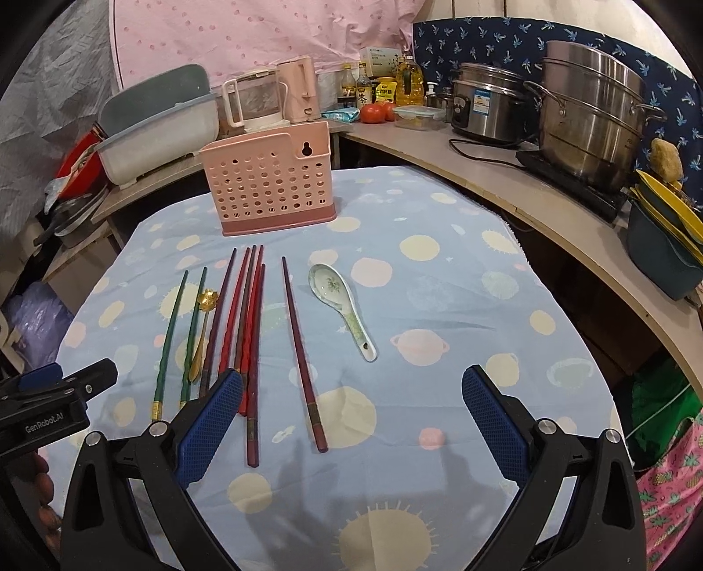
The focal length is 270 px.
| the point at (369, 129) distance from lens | 75.1 centimetres |
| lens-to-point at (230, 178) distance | 33.3 centimetres |
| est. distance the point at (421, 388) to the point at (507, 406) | 14.0 centimetres |
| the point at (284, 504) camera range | 14.6 centimetres |
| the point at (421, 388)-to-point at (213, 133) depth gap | 41.7 centimetres |
